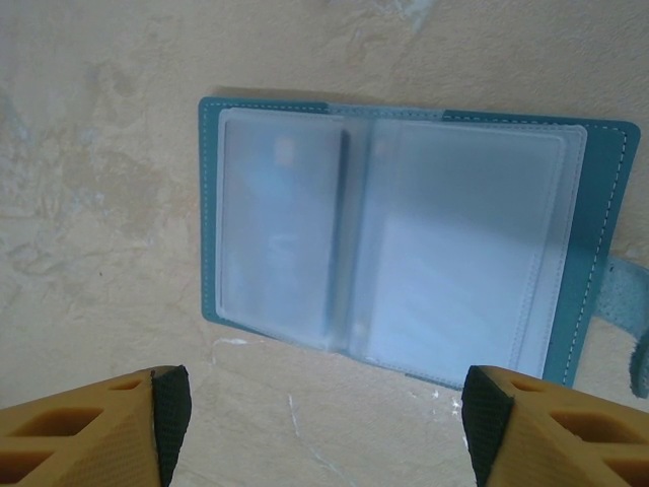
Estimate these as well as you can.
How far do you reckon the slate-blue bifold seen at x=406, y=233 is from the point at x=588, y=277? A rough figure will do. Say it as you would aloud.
Six centimetres
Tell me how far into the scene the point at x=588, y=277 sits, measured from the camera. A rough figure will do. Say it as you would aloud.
Thirteen centimetres
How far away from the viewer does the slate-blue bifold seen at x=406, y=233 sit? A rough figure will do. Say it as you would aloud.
Fifteen centimetres
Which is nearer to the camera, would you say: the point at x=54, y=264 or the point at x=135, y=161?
The point at x=135, y=161
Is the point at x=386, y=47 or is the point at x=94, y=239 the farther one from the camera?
The point at x=94, y=239
